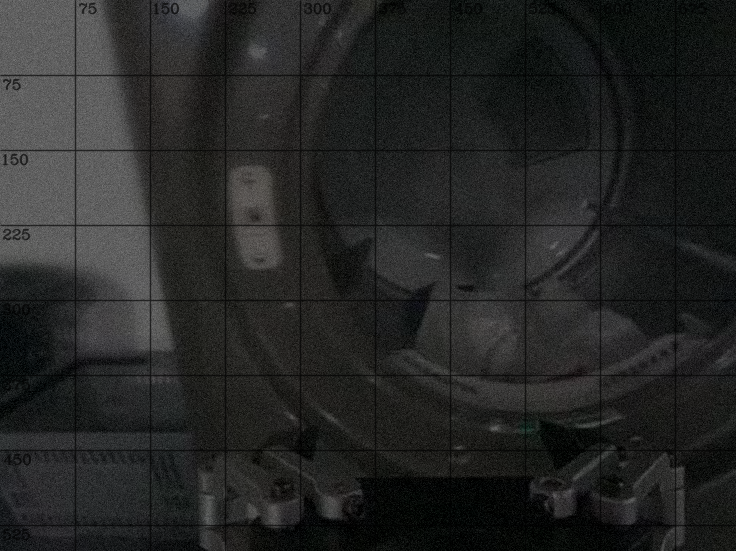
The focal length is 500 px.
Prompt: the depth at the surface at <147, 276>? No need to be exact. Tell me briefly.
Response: It's roughly 172 mm from the lens.

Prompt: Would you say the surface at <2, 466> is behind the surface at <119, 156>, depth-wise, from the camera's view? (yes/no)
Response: No.

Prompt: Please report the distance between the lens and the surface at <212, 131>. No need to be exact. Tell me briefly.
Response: Its depth is about 51 mm.

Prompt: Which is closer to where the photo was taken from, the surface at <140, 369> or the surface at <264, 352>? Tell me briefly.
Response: The surface at <264, 352>, by the look of it.

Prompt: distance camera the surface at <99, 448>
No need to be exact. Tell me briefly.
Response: The surface at <99, 448> sits about 105 mm away.

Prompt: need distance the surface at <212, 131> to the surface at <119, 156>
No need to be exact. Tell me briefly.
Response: I get 126 mm.

